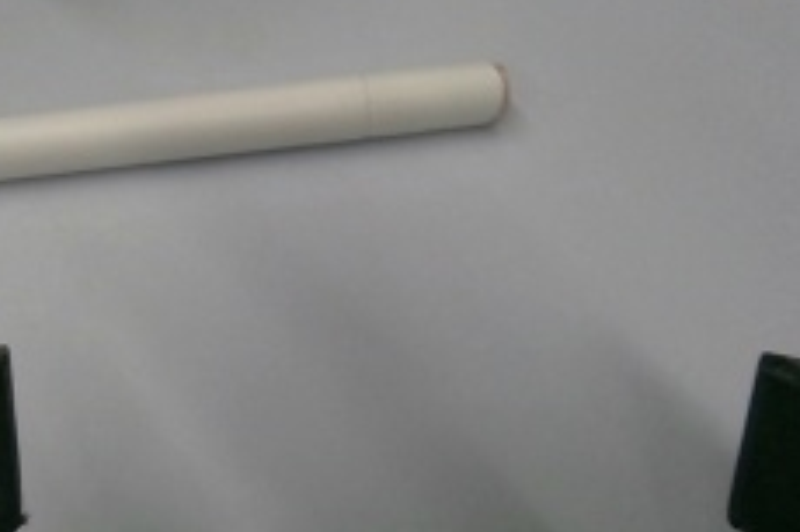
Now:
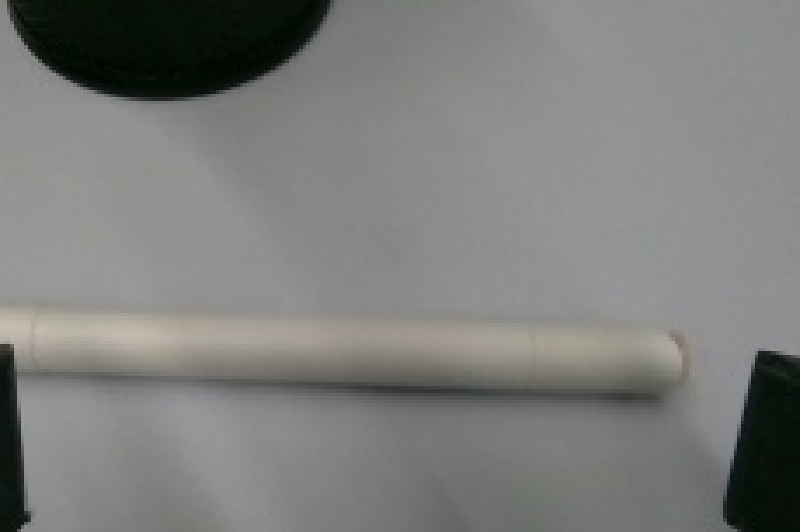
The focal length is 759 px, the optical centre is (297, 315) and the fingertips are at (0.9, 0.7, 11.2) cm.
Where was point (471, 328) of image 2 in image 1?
[305, 87]
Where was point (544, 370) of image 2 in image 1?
[377, 110]
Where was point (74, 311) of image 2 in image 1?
out of view
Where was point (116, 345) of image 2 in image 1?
out of view
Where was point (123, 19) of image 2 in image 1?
out of view
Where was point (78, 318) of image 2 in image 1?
out of view
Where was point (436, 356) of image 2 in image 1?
[275, 114]
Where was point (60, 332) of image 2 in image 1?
out of view
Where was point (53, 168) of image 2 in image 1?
out of view
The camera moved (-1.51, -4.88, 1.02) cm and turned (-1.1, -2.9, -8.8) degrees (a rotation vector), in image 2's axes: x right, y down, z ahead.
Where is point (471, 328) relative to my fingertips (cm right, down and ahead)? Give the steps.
In image 1: (305, 87)
Lens distortion: small
With the camera's turn undone = (305, 87) rotated by (1.1, 2.9, 8.8) degrees = (380, 77)
Shift in y = 77 − 328 = -251 px
Pixels from centre = 77 − 315 = -238 px
Depth = (focal length × move down − pixels from centre × move ahead) / shift = (759 × (-4.88) − (-238) × 1.02) / (-251) = (-3703.92 − (-242.76)) / (-251) = -3461.16 / (-251) = 13.8 cm
Right of the camera = (x − centre x) × depth / focal length = (471 − 297) × 13.8 / 759 = 3.2 cm
Down from the camera = (y − centre y) × depth / focal length = (328 − 315) × 13.8 / 759 = 0.2 cm
From the fingertips = (right, down, depth) − fingertips = (3.2, 0.2, 13.8) − (0.9, 0.7, 11.2) = (2.3, -0.5, 2.6) cm
Would closing now pinch that exact spot? no
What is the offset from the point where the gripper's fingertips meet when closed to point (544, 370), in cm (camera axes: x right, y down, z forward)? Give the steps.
In image 1: (377, 110)
Lens distortion: small
With the camera's turn undone = (377, 110) rotated by (1.1, 2.9, 8.8) degrees = (449, 111)
Shift in y = 111 − 370 = -259 px
Pixels from centre = 111 − 315 = -204 px
Depth = (focal length × move down − pixels from centre × move ahead) / shift = (759 × (-4.88) − (-204) × 1.02) / (-259) = (-3703.92 − (-208.08)) / (-259) = -3495.84 / (-259) = 13.5 cm
Right of the camera = (x − centre x) × depth / focal length = (544 − 297) × 13.5 / 759 = 4.4 cm
Down from the camera = (y − centre y) × depth / focal length = (370 − 315) × 13.5 / 759 = 1.0 cm
From the fingertips = (right, down, depth) − fingertips = (4.4, 1.0, 13.5) − (0.9, 0.7, 11.2) = (3.5, 0.3, 2.3) cm
Would closing now pinch that exact spot? no
